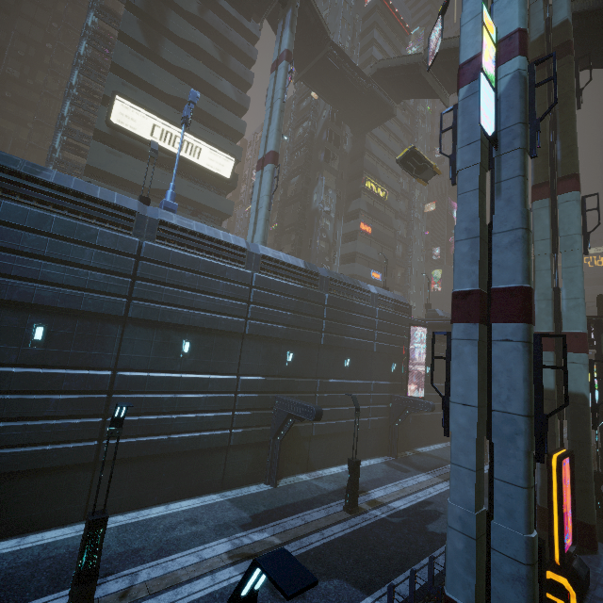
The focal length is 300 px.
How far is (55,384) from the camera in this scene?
11664mm

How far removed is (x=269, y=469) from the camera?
56.6 feet

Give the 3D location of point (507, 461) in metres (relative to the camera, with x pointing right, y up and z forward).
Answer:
(5.66, -4.39, 8.29)

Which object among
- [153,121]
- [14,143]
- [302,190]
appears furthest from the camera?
[14,143]

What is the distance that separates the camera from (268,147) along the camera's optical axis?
22984 mm

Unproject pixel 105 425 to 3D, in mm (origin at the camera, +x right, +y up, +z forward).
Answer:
(-8232, -5217, 12695)

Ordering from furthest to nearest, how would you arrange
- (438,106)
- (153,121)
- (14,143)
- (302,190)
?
(438,106) > (14,143) > (302,190) > (153,121)

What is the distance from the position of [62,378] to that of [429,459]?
2619 centimetres

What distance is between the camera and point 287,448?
18766mm

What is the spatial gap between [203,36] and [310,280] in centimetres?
2735

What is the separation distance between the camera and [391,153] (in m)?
46.2

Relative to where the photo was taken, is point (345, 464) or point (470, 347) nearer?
point (470, 347)

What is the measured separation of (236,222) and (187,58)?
91.7 ft

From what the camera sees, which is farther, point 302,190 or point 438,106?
point 438,106

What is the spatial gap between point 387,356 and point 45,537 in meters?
22.9

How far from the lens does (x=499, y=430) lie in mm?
8516

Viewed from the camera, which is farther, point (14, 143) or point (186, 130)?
point (14, 143)

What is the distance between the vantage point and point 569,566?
11172mm

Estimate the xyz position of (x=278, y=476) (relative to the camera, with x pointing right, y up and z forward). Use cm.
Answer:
(-139, -1055, 1820)

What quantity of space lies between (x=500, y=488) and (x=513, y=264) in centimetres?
636

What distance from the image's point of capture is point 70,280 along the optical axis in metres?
12.1

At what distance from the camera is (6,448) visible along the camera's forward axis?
1077 cm

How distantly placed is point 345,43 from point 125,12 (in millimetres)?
29763
